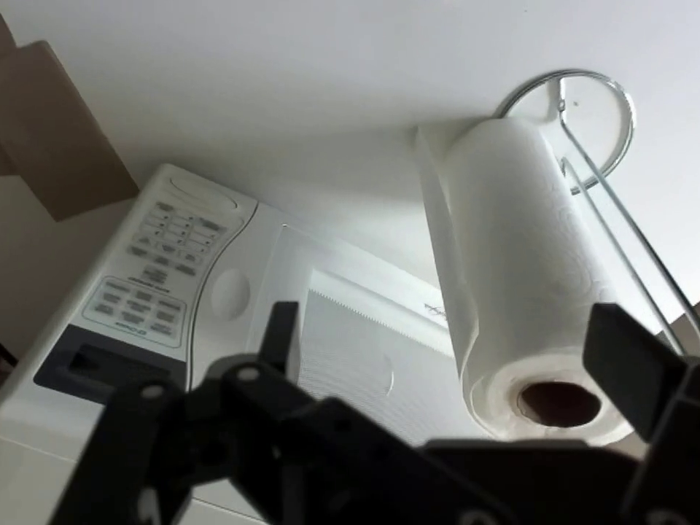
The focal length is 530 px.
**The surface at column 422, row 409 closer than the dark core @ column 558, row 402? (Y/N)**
N

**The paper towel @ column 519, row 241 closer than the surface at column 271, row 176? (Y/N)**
Y

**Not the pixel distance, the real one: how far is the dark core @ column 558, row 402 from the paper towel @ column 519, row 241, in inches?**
About 4.0 in.

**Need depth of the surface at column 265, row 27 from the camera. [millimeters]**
The depth is 448 mm.

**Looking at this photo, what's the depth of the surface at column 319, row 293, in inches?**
It's about 20.0 in away.

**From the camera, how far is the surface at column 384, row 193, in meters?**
0.541 m.

